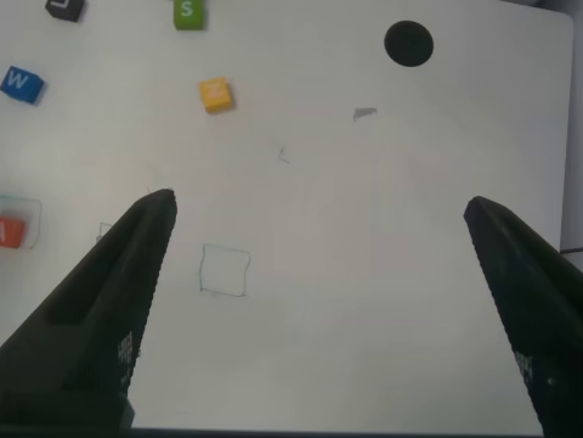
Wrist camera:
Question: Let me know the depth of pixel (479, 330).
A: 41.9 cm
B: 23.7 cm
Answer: A

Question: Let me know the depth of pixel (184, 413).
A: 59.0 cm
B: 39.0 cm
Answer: B

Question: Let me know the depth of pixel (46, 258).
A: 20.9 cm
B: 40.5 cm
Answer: B

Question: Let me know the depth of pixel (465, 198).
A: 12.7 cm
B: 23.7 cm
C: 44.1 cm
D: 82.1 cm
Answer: C

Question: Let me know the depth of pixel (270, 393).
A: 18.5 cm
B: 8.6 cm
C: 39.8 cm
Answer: C

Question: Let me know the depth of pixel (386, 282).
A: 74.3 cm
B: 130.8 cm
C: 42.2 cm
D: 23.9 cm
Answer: C

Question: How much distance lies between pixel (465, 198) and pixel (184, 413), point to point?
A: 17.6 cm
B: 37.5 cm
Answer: B

